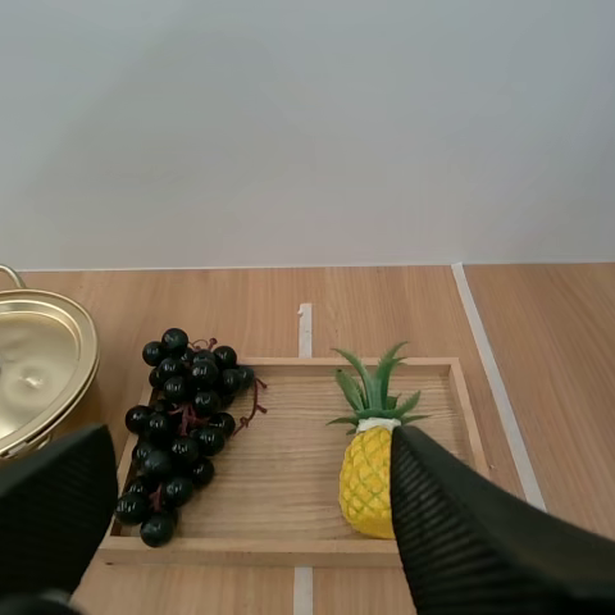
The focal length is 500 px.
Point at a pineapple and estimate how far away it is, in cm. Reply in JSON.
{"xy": [365, 467], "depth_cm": 30.4}
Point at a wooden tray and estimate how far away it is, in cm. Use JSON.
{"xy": [269, 511], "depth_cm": 34.2}
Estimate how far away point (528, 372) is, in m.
0.43
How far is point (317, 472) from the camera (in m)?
0.36
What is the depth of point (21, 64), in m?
0.40
